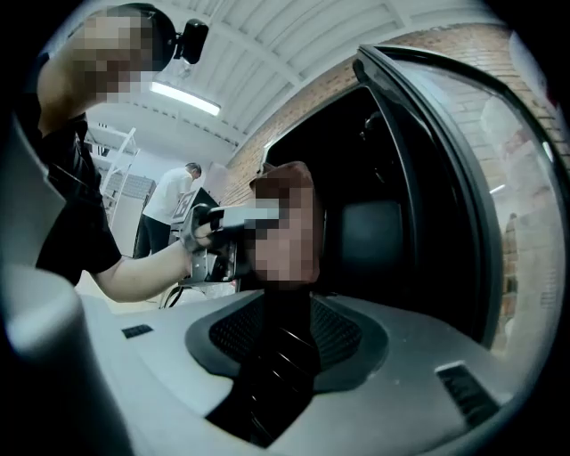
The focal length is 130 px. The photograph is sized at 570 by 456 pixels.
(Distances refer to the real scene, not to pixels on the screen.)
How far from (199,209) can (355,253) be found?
1.489 feet

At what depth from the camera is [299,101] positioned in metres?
1.022

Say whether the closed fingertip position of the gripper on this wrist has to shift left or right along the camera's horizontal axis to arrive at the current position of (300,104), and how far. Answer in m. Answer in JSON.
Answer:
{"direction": "right", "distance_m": 0.149}

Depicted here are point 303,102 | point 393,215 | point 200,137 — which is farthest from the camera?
point 200,137

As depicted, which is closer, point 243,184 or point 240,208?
point 240,208

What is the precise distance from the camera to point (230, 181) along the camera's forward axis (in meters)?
2.024

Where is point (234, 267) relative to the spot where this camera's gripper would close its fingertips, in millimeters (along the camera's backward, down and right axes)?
(-70, 6, -64)

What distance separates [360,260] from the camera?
40.3 cm

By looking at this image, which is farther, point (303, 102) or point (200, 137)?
point (200, 137)

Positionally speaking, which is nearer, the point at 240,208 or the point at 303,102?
the point at 240,208

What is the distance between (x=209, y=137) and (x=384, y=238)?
123.25 inches

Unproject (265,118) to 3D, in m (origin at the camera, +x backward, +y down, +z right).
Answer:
(-1.607, -1.519, -0.277)

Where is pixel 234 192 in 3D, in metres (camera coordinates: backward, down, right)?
(-1.717, -0.442, -0.680)

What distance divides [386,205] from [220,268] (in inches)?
18.84

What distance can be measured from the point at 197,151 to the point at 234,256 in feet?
10.048

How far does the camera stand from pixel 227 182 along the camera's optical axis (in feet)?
6.952

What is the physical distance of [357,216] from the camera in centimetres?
44.3

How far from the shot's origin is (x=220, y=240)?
0.169 metres

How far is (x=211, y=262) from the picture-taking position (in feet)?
0.508

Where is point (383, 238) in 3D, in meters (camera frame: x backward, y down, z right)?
(-0.364, 0.039, 0.305)

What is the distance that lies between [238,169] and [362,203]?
1.880 m

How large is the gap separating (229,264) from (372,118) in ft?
1.100

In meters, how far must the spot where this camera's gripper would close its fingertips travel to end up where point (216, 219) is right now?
0.120

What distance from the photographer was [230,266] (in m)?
0.178

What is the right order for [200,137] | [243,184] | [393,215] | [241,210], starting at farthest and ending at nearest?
[200,137], [243,184], [393,215], [241,210]

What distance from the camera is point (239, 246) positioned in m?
0.176
